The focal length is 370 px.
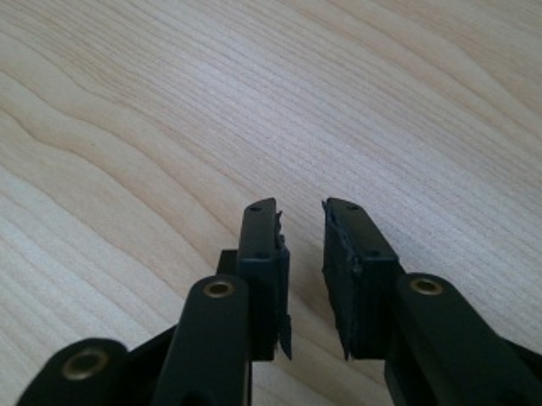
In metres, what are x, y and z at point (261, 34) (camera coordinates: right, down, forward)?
(-0.004, -0.070, 0.152)

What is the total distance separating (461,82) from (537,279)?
0.07 meters

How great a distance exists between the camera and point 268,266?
72 mm

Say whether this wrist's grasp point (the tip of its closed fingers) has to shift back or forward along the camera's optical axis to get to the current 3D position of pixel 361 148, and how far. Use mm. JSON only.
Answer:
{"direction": "forward", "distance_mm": 21}

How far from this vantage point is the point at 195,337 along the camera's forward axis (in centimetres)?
5.7

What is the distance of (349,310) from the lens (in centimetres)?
7.7

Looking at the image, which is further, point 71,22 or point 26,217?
point 71,22

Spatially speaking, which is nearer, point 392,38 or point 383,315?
point 383,315

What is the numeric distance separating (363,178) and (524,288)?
0.06m

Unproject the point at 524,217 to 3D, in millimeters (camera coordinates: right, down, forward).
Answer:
(84, 5, 122)

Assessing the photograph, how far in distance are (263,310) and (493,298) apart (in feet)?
0.27

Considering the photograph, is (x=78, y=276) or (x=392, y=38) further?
(x=392, y=38)

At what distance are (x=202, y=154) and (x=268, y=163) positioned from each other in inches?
0.98

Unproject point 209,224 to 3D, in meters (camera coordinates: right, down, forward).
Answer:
(-0.021, 0.007, 0.128)

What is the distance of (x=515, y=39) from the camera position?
0.14 metres

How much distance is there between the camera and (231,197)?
131mm

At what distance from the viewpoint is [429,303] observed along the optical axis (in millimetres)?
65

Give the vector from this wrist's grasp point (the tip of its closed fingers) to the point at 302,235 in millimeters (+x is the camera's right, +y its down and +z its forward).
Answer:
(2, 5, 13)

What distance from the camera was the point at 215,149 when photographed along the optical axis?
137 mm

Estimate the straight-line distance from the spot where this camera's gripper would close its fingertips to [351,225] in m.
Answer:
0.03

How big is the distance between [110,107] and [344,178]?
96 millimetres

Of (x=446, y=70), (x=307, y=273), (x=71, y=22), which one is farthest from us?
(x=71, y=22)

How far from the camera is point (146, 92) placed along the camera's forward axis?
14.7cm

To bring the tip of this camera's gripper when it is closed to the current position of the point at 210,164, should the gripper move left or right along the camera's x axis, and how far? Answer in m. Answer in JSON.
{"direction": "left", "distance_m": 0.031}

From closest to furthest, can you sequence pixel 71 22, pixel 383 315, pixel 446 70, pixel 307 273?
pixel 383 315 < pixel 307 273 < pixel 446 70 < pixel 71 22

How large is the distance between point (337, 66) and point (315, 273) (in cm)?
8.1

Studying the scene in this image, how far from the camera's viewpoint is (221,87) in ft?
0.48
